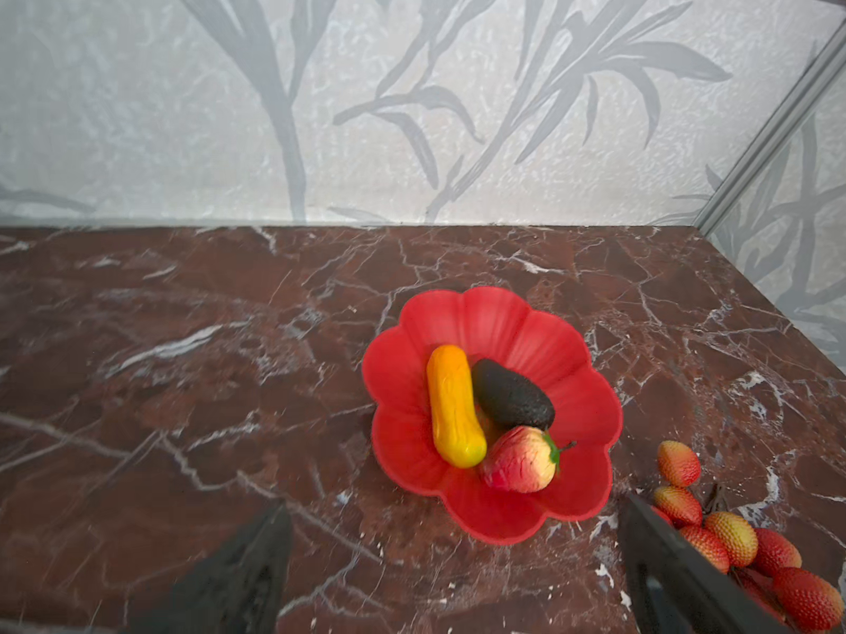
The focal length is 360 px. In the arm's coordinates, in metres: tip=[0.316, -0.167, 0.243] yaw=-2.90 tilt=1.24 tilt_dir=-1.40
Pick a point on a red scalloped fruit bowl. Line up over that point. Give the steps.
Red scalloped fruit bowl: at (482, 320)
Where the gripper would land: (386, 624)
Offset right in the image ≈ 0.079 m
Offset up in the image ≈ 0.264 m
Image right, in the arm's axes = (cos(yaw), sin(yaw)) = (cos(-2.90), sin(-2.90)) = (-0.971, -0.239)
Image up, in the arm's axes = (-sin(yaw), cos(yaw)) = (0.239, -0.971)
Move = offset right × image right + offset up × image up = 0.079 × (-0.971, -0.239) + 0.264 × (0.239, -0.971) = (-0.014, -0.275) m
Target = tip + move = (0.316, -0.167) + (-0.014, -0.275) = (0.302, -0.442) m
Distance to move = √((-0.014)² + (-0.275)²) = 0.275 m
Lined up already (within 0.02 m)? 0.275 ≥ 0.02, so no
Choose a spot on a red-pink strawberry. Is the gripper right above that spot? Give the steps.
Red-pink strawberry: at (517, 467)
Where the gripper would land: (386, 624)
Offset right in the image ≈ 0.096 m
Offset up in the image ≈ 0.095 m
Image right, in the arm's axes = (cos(yaw), sin(yaw)) = (cos(-2.90), sin(-2.90)) = (-0.971, -0.239)
Image up, in the arm's axes = (-sin(yaw), cos(yaw)) = (0.239, -0.971)
Move = offset right × image right + offset up × image up = 0.096 × (-0.971, -0.239) + 0.095 × (0.239, -0.971) = (-0.071, -0.115) m
Target = tip + move = (0.316, -0.167) + (-0.071, -0.115) = (0.245, -0.282) m
Distance to move = √((-0.071)² + (-0.115)²) = 0.135 m
Lined up (within 0.02 m)? 0.135 ≥ 0.02, so no
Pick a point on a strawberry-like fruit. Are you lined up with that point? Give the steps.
Strawberry-like fruit: at (676, 458)
Where the gripper would land: (386, 624)
Offset right in the image ≈ 0.249 m
Offset up in the image ≈ 0.109 m
Image right, in the arm's axes = (cos(yaw), sin(yaw)) = (cos(-2.90), sin(-2.90)) = (-0.971, -0.239)
Image up, in the arm's axes = (-sin(yaw), cos(yaw)) = (0.239, -0.971)
Move = offset right × image right + offset up × image up = 0.249 × (-0.971, -0.239) + 0.109 × (0.239, -0.971) = (-0.216, -0.165) m
Target = tip + move = (0.316, -0.167) + (-0.216, -0.165) = (0.100, -0.332) m
Distance to move = √((-0.216)² + (-0.165)²) = 0.272 m
Lined up (within 0.02 m)? 0.272 ≥ 0.02, so no
